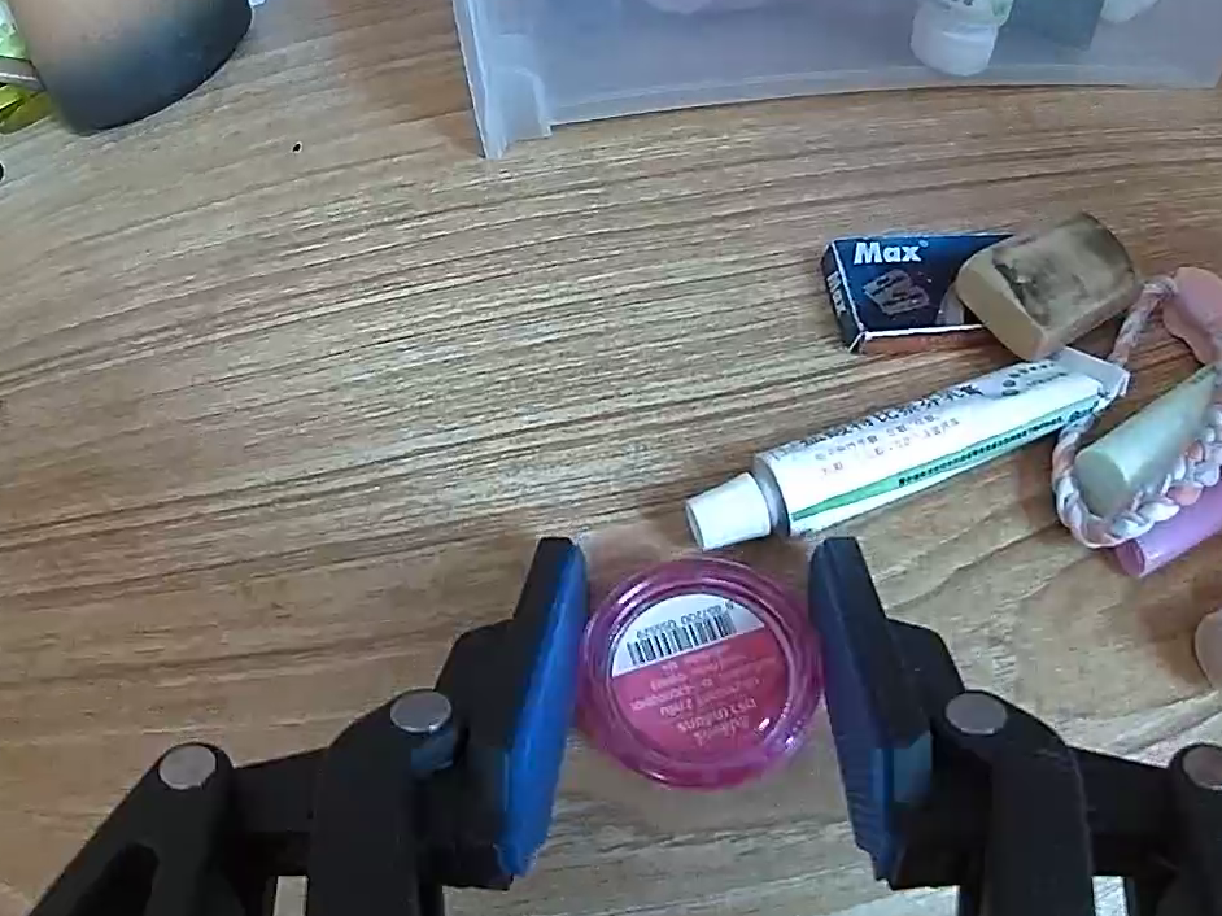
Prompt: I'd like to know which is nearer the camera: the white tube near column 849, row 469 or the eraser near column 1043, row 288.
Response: white tube

